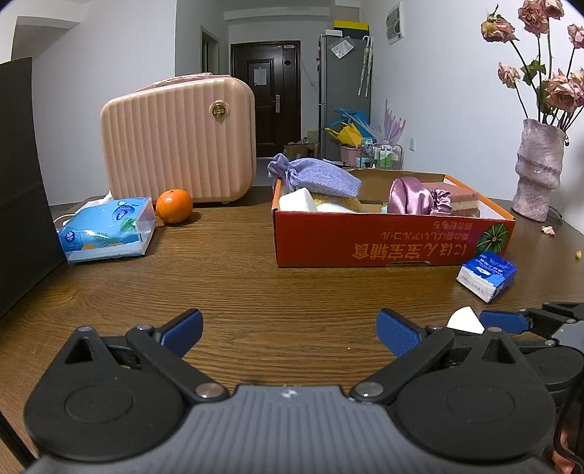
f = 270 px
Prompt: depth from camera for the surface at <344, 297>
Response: The camera is 27 cm from the surface at <344, 297>.

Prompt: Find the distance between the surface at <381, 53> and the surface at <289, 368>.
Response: 281 cm

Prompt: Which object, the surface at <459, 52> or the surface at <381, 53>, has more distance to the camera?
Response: The farther one is the surface at <381, 53>.

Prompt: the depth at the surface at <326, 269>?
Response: The camera is 31 cm from the surface at <326, 269>.

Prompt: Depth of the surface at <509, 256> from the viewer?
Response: Depth: 33 cm.

